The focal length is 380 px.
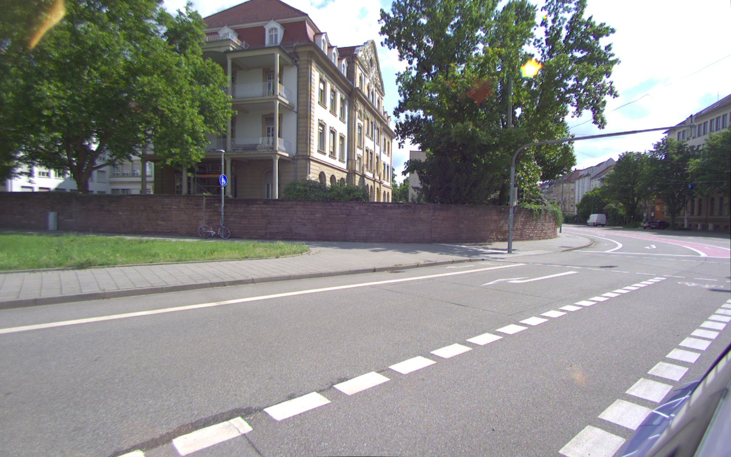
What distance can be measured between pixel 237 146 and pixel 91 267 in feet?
82.2

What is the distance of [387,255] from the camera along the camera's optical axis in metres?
14.7

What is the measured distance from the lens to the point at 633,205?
79.2 m

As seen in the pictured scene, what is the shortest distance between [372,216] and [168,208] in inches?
456

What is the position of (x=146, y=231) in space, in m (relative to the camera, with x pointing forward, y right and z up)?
(21.85, -12.40, -0.40)

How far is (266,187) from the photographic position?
34.6 meters

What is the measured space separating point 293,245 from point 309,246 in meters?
0.93

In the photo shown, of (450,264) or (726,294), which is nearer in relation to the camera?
(726,294)

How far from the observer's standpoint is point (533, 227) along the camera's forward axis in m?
27.8

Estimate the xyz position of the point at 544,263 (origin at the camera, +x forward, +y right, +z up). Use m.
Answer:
(14.08, 6.84, -1.41)

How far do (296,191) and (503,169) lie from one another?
12357 millimetres

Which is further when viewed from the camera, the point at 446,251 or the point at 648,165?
the point at 648,165

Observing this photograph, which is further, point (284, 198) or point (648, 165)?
point (648, 165)

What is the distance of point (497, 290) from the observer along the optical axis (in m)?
8.45

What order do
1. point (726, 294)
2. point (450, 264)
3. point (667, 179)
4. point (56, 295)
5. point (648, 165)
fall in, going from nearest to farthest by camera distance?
point (56, 295) < point (726, 294) < point (450, 264) < point (667, 179) < point (648, 165)

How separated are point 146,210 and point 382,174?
43.7 metres

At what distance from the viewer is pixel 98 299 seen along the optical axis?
709 centimetres

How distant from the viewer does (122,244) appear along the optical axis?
14.7m

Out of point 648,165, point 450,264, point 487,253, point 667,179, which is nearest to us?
point 450,264

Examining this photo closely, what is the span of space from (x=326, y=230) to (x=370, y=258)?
7.74m

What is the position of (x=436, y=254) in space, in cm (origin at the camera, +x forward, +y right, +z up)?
(1557, 312, -122)

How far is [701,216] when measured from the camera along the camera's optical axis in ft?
219

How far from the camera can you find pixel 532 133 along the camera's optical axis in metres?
24.5
